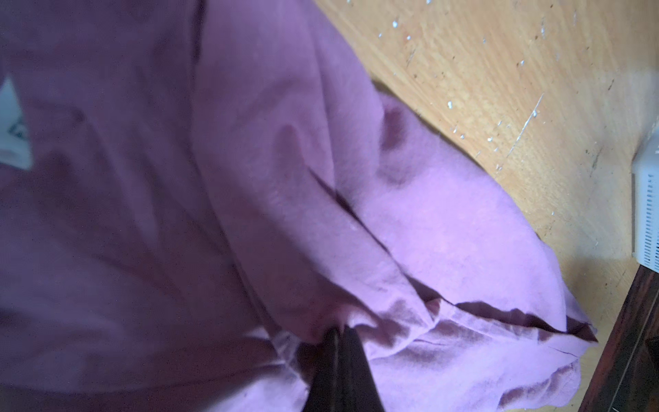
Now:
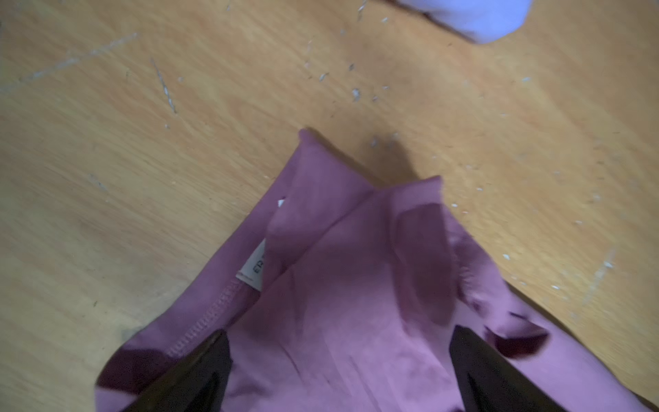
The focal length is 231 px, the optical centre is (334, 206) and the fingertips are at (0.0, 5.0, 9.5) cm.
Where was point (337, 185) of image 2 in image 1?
out of view
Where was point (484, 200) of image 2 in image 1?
[433, 21]
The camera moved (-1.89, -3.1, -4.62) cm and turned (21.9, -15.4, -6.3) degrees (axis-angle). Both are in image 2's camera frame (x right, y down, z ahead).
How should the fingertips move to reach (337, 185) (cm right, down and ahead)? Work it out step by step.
Match in image 1: out of view, so can't triangulate
Estimated depth ~ 14.0 cm
Right of the camera = (x - centre x) * depth / focal length = (337 - 334) * 14.0 / 231 = 0.2 cm
Down from the camera = (y - centre y) * depth / focal length = (185 - 206) * 14.0 / 231 = -1.3 cm
Offset = (right, down, depth) - fingertips = (0.2, -1.3, 14.0) - (0.0, 5.0, 9.5) = (0.2, -6.3, 4.5) cm
Is that point where the fingertips would close? no
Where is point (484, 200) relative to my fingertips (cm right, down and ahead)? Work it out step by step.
Match in image 1: (433, 21)
Lens distortion: small, but non-square pixels can throw off triangulation
Estimated depth ~ 17.3 cm
Right of the camera = (x - centre x) * depth / focal length = (484 - 334) * 17.3 / 231 = 11.2 cm
Down from the camera = (y - centre y) * depth / focal length = (200 - 206) * 17.3 / 231 = -0.4 cm
Offset = (right, down, depth) - fingertips = (11.2, -0.4, 17.3) - (0.0, 5.0, 9.5) = (11.2, -5.4, 7.8) cm
Is that point where the fingertips would close? no
